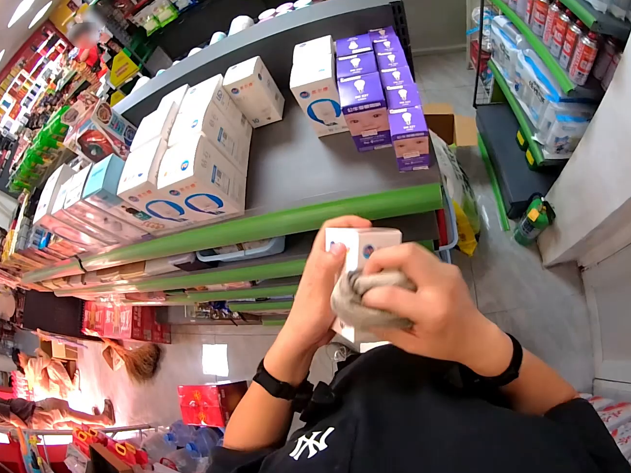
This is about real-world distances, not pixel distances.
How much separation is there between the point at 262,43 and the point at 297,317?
0.47 meters

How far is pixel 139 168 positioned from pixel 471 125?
5.670 ft

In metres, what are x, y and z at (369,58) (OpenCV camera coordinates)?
(0.072, -0.256, 0.368)

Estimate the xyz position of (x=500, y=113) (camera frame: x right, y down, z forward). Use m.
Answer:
(1.291, -0.889, 1.696)

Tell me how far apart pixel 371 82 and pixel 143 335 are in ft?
7.65

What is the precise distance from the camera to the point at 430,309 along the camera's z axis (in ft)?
0.78

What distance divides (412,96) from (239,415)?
487mm

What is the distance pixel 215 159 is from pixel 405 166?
270 millimetres

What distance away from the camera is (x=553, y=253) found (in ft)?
3.98

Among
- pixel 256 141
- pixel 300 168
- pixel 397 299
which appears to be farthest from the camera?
pixel 256 141

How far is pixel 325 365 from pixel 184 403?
0.98m

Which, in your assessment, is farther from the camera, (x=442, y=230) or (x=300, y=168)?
(x=442, y=230)

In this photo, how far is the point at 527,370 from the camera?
271mm

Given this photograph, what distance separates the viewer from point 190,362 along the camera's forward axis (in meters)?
2.09

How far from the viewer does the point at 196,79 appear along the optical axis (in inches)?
18.97

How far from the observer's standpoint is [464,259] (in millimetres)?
1572

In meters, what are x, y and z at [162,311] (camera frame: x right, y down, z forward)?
(-1.221, 0.585, 2.097)

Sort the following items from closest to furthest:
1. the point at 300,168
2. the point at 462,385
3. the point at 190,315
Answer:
1. the point at 462,385
2. the point at 300,168
3. the point at 190,315

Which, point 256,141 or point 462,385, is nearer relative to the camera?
point 462,385

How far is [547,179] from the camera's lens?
51.53 inches

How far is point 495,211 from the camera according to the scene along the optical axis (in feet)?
5.32

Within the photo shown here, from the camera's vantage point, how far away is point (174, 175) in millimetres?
366
